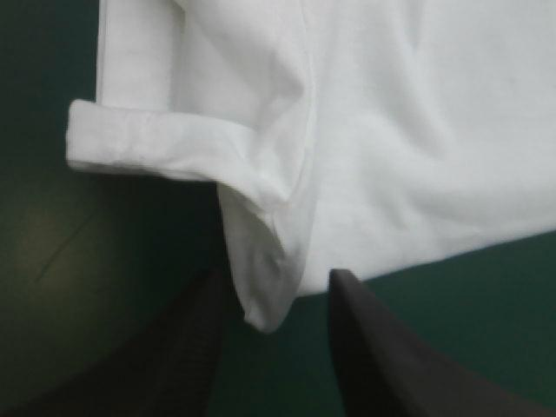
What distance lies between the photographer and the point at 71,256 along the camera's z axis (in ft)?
0.539

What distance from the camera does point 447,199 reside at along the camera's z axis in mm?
172

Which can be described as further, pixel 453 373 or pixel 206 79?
pixel 206 79

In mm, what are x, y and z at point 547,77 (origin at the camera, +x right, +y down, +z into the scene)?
(116, -46, 184)

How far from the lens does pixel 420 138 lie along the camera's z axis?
0.176 metres

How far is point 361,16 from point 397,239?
0.089 m

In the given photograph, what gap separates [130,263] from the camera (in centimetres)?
16.7

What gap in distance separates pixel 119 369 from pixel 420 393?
47 millimetres

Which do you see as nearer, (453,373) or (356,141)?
(453,373)

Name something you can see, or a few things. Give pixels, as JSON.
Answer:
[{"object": "rolled sleeve", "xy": [148, 143]}]

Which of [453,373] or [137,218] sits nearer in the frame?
[453,373]

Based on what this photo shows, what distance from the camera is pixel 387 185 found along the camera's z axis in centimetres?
17.0

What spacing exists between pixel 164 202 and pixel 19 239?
0.053 m

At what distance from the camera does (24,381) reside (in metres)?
0.166

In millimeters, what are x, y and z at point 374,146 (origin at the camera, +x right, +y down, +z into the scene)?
(40, -16, 171)

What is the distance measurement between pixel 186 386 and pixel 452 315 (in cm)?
13.6

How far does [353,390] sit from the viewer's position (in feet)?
0.313

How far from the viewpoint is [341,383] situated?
0.106 m
